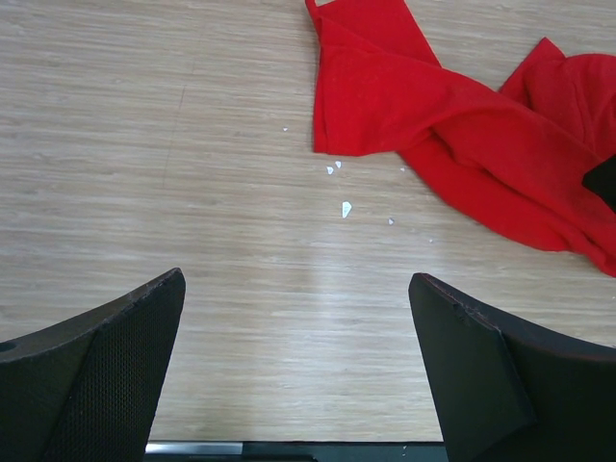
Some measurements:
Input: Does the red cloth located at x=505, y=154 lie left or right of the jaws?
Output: Right!
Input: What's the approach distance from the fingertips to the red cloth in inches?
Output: I'd say 7.9 inches.
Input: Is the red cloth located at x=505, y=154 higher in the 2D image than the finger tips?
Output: Yes.
